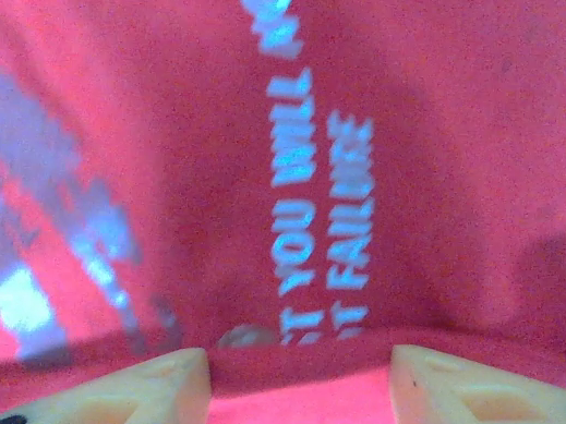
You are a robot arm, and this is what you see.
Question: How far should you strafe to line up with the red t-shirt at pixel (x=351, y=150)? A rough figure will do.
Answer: Right: 1 cm.

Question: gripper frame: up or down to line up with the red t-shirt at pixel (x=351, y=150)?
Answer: Up.

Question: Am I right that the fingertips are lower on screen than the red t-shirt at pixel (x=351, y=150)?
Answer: Yes.

